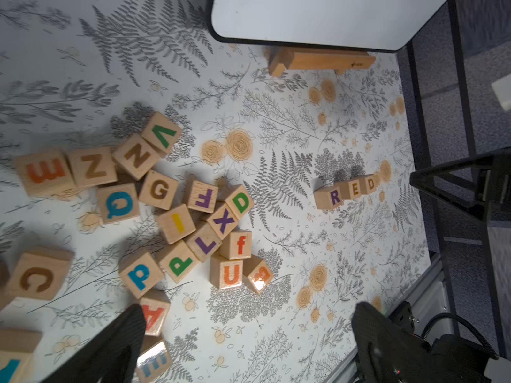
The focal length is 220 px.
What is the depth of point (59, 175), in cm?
17.3
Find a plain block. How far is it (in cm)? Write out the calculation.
Location: (159, 189)
Edge pixels: (143, 184), (174, 196)
Size in pixels = √((174 − 143)² + (196 − 184)²) = 33 px
Real size ≈ 3.0 cm
Distance from the camera = focal length × real size / size in pixels = 220 × 3.0 / 33 = 20.0 cm
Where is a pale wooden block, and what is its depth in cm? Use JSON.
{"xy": [140, 272], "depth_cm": 19.9}
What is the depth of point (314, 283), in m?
0.35
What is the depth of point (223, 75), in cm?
28.3
